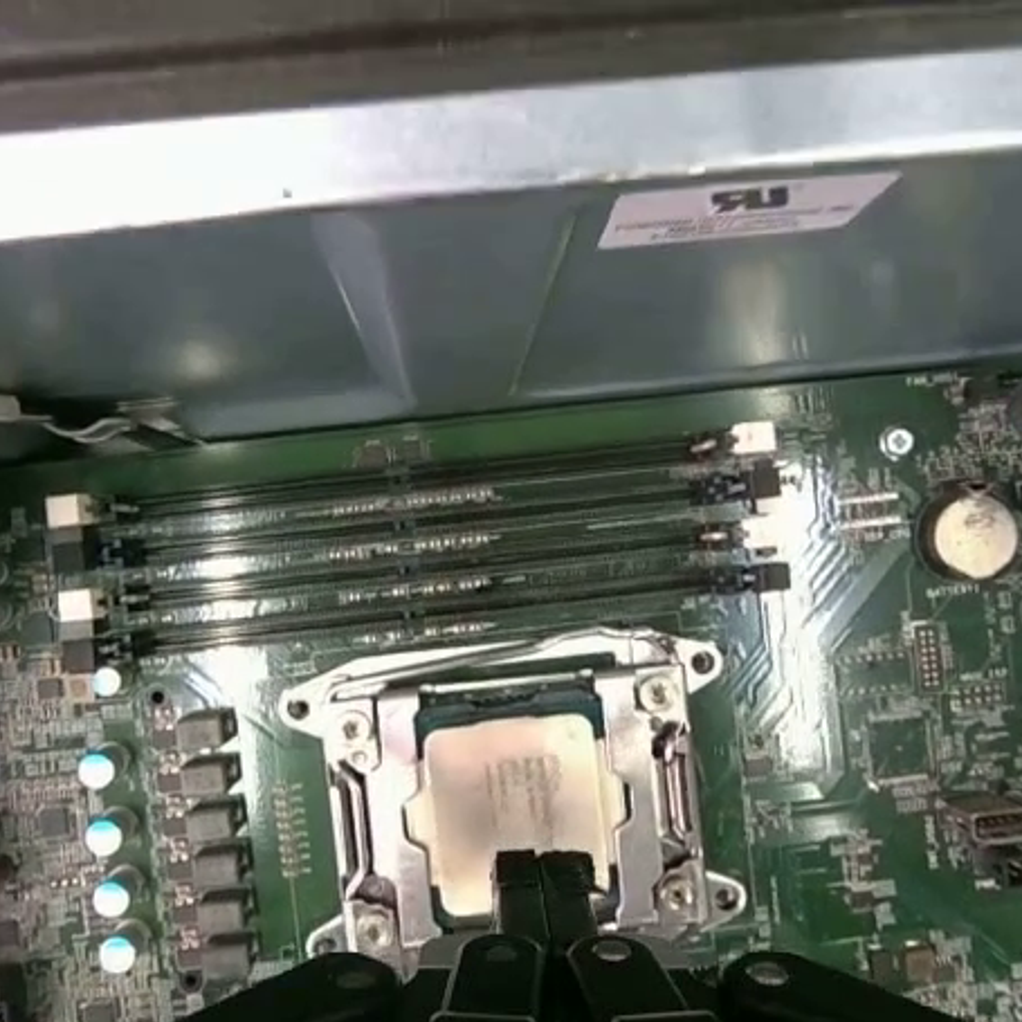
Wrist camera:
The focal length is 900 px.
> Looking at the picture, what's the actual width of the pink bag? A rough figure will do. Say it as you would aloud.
No pink bag in view.
